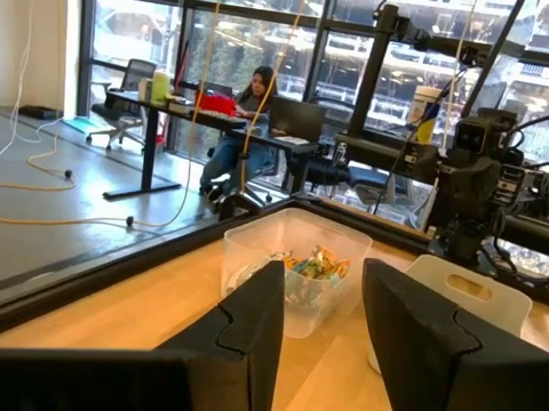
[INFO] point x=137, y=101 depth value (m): 2.52
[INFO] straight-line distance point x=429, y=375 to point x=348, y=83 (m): 3.23
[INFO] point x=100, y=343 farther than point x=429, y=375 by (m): 0.27
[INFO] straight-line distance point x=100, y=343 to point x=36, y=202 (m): 2.66
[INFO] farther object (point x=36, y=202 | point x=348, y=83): point x=348, y=83
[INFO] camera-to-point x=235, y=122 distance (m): 2.26
